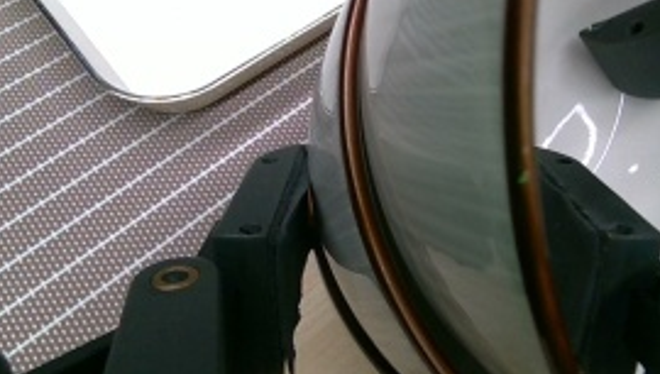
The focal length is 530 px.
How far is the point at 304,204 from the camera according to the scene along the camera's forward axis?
8.8 centimetres

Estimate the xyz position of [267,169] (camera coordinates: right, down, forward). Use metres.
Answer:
(-0.011, -0.003, 0.094)

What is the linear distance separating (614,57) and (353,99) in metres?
0.055

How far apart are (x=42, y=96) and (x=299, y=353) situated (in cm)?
13.4

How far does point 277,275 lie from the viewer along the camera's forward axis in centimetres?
7.5

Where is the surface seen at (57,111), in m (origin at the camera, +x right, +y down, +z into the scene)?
(-0.099, -0.028, 0.199)

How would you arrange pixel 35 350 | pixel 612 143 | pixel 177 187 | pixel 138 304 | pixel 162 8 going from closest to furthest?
pixel 138 304 → pixel 612 143 → pixel 35 350 → pixel 177 187 → pixel 162 8

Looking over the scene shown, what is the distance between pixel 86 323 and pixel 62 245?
0.091 ft

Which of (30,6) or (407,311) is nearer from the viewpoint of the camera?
(407,311)

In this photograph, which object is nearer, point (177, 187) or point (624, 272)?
point (624, 272)

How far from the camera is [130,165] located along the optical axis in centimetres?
18.9

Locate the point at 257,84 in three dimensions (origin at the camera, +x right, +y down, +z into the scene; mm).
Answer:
(-27, -39, 203)

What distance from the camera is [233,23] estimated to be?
0.214 metres

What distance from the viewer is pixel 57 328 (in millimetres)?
167

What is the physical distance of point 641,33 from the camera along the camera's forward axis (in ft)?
0.283

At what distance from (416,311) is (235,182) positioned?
126 millimetres

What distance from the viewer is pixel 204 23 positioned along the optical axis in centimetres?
21.4

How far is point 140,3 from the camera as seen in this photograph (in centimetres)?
21.8

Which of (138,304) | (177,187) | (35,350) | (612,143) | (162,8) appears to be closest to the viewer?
(138,304)

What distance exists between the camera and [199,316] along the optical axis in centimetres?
6.3

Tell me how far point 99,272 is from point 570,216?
0.148 m

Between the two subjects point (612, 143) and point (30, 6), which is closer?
point (612, 143)

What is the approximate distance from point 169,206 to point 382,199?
5.07 inches
